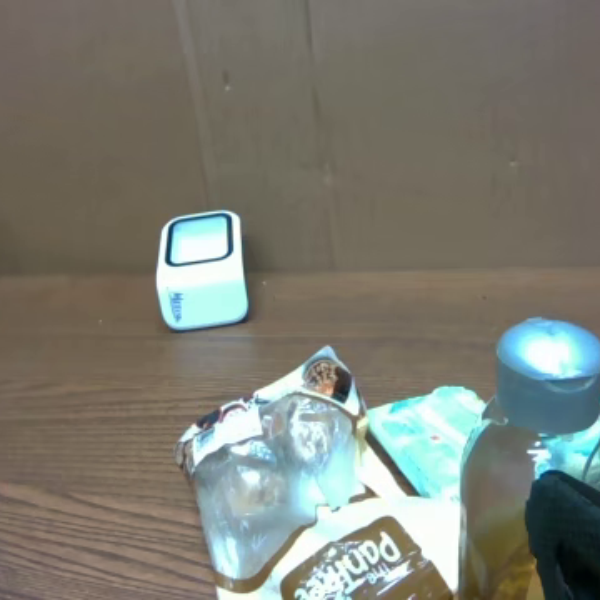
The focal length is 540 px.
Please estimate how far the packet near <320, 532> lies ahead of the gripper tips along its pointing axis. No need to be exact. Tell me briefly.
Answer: About 5 inches, forward only.
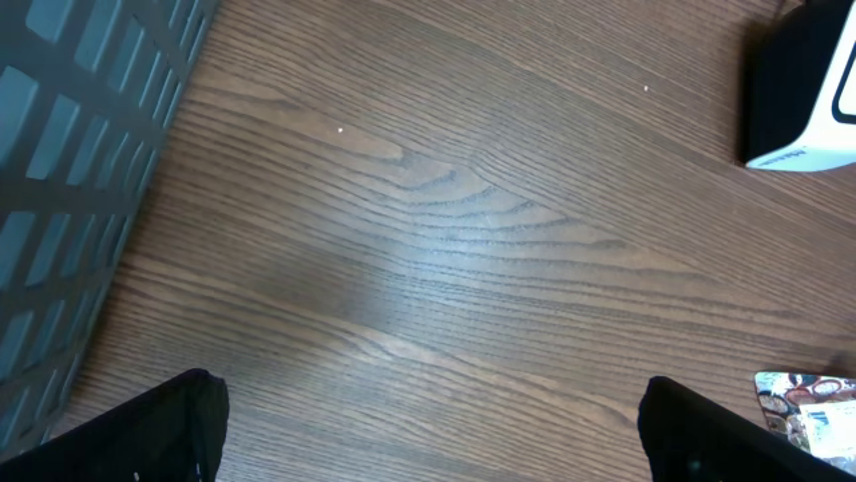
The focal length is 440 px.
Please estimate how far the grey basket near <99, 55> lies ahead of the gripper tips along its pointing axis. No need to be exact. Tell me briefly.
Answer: About 3 inches, forward only.
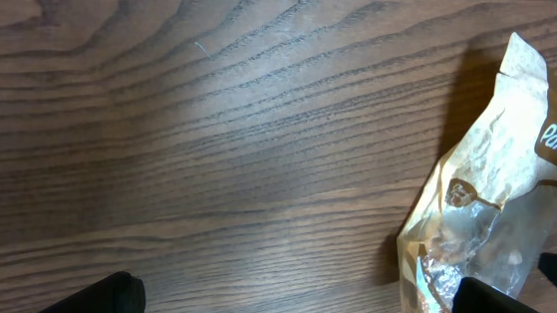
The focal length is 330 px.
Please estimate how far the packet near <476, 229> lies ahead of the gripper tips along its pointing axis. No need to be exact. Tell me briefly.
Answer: About 4 inches, forward only.
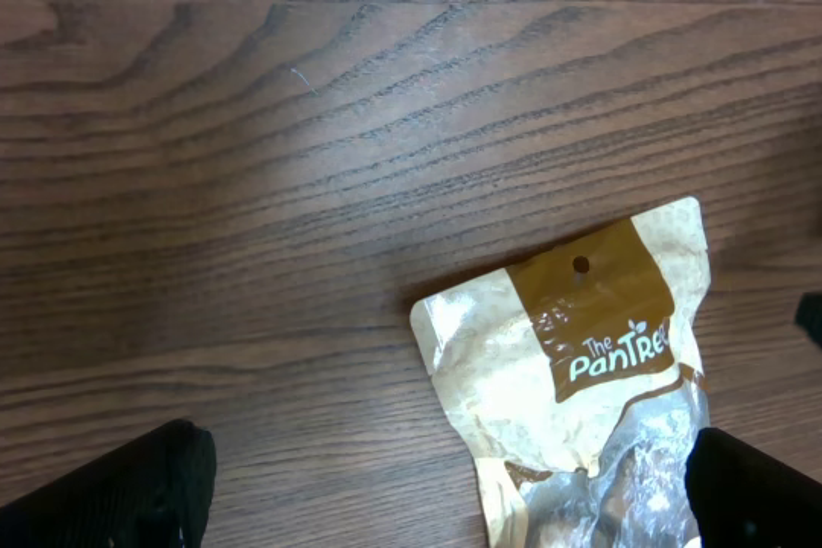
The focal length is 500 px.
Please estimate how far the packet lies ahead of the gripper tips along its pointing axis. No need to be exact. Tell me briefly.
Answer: About 4 inches, forward only.
